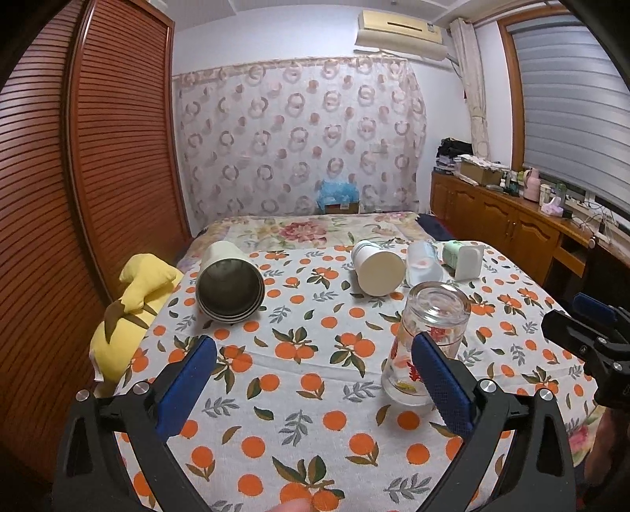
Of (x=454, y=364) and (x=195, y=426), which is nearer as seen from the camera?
(x=454, y=364)

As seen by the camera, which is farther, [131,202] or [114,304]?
[131,202]

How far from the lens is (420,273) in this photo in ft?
1.123

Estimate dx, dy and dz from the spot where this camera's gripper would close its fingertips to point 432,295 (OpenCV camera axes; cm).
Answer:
(9.2, -1.3, 4.2)

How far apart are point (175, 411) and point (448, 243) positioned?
45.1cm

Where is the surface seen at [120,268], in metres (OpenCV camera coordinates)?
(-0.716, -0.001, 0.679)

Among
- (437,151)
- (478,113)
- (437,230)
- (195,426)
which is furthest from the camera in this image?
(437,151)

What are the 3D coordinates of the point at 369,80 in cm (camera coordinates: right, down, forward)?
(49.0, -170.1, 166.3)

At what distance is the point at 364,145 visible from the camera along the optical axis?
1982 millimetres

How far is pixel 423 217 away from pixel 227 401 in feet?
5.201

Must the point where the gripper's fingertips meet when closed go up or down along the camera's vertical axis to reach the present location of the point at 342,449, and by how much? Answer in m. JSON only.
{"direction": "down", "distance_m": 0.116}

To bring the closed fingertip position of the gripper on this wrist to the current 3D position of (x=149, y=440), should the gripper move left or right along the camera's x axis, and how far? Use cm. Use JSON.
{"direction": "left", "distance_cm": 4.3}

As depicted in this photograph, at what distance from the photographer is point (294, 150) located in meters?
1.976

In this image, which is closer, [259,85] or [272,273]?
[272,273]

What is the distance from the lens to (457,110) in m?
1.769

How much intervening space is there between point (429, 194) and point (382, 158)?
2.139ft

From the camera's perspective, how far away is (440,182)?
79.23 inches

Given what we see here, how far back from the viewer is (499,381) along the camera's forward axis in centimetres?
18.6

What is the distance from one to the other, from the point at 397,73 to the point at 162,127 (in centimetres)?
202.4

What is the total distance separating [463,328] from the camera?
0.499 ft

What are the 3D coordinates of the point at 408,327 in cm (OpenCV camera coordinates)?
(6.9, 4.4, 16.6)

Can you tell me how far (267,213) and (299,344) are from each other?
2089mm

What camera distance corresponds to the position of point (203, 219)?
7.198 feet

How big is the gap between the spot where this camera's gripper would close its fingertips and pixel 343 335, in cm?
16.1

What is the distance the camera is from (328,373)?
234mm

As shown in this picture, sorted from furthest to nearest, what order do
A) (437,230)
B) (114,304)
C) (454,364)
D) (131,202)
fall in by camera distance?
(437,230) > (131,202) > (114,304) > (454,364)

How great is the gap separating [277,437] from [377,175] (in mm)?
2270
